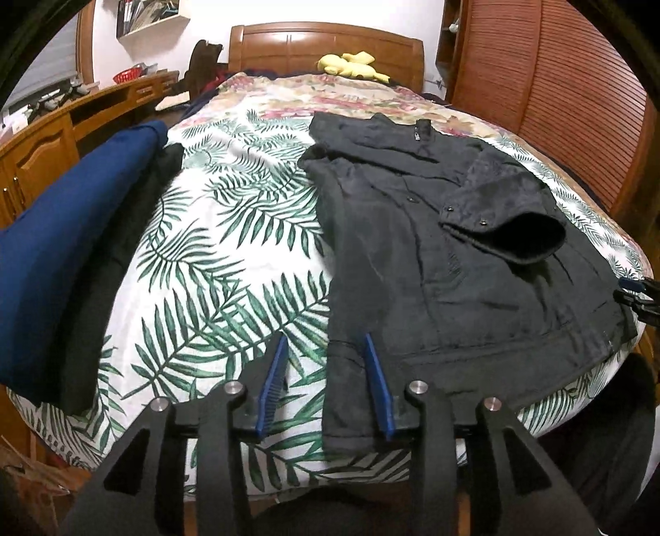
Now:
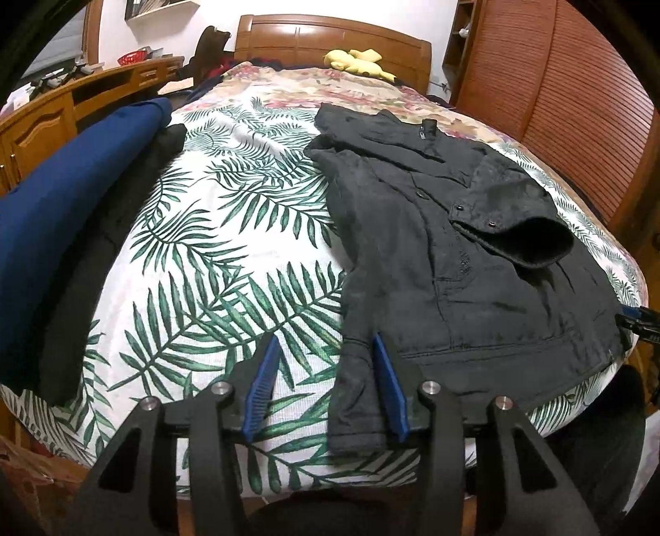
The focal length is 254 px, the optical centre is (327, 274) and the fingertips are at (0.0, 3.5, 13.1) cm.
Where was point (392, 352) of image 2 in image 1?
[381, 353]
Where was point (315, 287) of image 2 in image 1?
[307, 296]
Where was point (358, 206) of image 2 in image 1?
[344, 217]
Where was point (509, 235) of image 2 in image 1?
[499, 233]
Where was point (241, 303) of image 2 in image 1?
[239, 314]
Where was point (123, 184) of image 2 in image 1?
[126, 207]
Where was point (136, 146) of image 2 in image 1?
[135, 170]
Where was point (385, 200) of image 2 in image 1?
[374, 206]
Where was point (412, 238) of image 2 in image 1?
[401, 243]
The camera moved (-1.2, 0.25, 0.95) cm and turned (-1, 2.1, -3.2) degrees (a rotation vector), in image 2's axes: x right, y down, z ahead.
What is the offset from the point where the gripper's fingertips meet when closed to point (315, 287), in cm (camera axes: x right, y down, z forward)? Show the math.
Match in image 1: (307, 296)
Lens distortion: small
Corrected for the turn = (307, 296) rotated by (1, -2.1, 3.2) degrees = (297, 290)
Disparity in x = 297 - 315 = -18 px
Pixels from centre = 297 - 327 = -30 px
Depth = (focal length · move right - pixels from centre · move ahead) / disparity = (254 · (-1.2) - (-30) · 0.95) / (-18) = (-304.8 - (-28.5)) / (-18) = -276.3 / (-18) = 15.4 cm
Right of the camera = (x - centre x) · depth / focal length = (315 - 327) · 15.4 / 254 = -0.7 cm
Down from the camera = (y - centre y) · depth / focal length = (287 - 274) · 15.4 / 254 = 0.8 cm
From the fingertips = (right, down, depth) - fingertips = (-0.7, 0.8, 15.4) - (0.0, 3.5, 13.1) = (-0.7, -2.7, 2.3) cm
Between the fingers? no
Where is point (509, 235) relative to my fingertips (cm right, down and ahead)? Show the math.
Match in image 1: (499, 233)
Lens distortion: too large to triangulate
Estimated depth ≈ 18.9 cm
Right of the camera ≈ 16.8 cm
Down from the camera ≈ -3.6 cm
From the fingertips = (right, down, depth) - fingertips = (16.8, -3.6, 18.9) - (0.0, 3.5, 13.1) = (16.8, -7.1, 5.8) cm
Between the fingers? no
